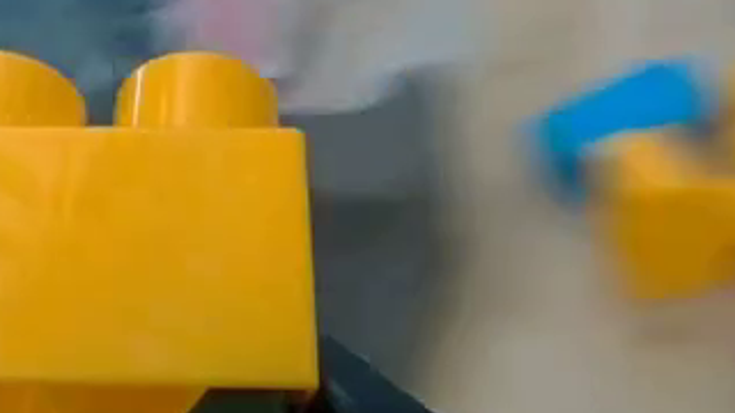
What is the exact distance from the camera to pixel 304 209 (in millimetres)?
102

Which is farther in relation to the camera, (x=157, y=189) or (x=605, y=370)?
(x=605, y=370)

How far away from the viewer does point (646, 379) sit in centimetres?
28.7

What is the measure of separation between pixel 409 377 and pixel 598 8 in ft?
0.78

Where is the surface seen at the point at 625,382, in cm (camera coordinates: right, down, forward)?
(9.2, 6.4, 28.8)

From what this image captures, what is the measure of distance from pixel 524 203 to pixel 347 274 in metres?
0.09

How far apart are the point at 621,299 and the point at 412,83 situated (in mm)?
174

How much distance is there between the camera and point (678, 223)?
0.898 feet

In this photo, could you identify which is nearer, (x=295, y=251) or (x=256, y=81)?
(x=295, y=251)

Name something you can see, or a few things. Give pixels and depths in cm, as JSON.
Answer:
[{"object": "yellow block", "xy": [65, 283], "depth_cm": 9.0}]

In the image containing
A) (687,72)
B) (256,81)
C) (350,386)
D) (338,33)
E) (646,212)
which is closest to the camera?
(350,386)

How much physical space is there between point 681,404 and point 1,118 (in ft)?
0.82

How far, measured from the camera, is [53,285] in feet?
0.29

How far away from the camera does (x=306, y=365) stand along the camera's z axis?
0.09 m

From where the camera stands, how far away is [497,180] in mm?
367

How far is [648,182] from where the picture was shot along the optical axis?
26.6 cm

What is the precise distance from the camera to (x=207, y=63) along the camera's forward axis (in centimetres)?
11.8

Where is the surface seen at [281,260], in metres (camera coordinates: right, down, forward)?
(-0.011, 0.007, 0.096)
